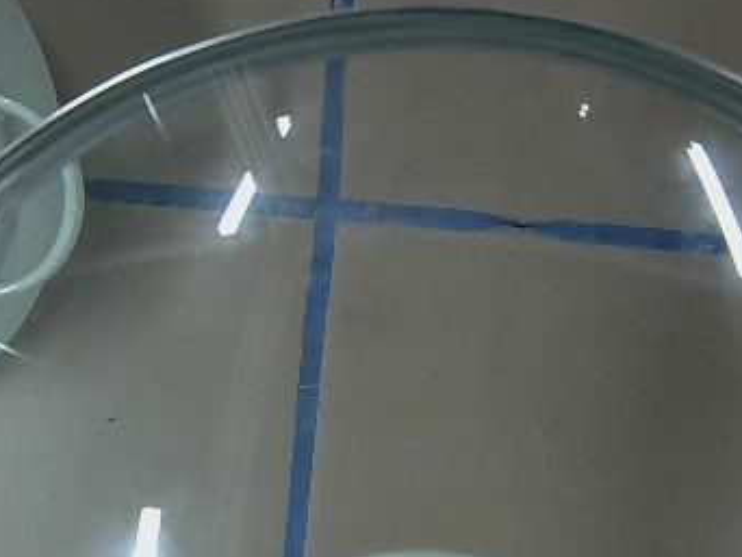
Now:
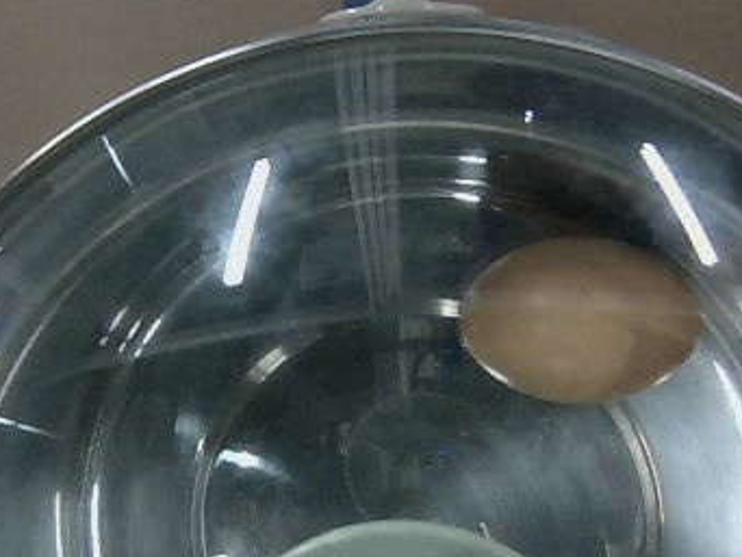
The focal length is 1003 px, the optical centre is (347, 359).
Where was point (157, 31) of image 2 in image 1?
out of view
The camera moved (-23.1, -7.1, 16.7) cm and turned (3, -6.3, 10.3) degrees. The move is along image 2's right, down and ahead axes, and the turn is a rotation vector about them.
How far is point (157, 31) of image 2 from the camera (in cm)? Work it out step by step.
Same point in image 1: out of view, so can't triangulate
Depth by eye ≈ 32.3 cm
